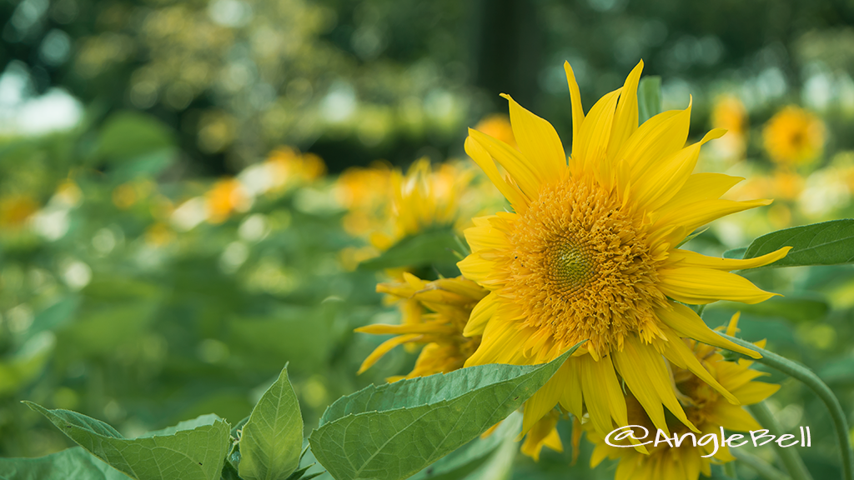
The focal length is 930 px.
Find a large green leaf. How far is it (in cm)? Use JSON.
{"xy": [418, 251], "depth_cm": 50.9}
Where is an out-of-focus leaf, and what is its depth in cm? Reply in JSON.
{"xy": [785, 307], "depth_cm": 53.9}
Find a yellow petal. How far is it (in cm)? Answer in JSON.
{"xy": [721, 262], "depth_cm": 36.6}
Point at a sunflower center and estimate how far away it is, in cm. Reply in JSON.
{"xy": [582, 268], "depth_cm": 39.4}
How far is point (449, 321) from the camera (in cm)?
42.9
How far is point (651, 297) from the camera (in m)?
0.381
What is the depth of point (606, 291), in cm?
38.6
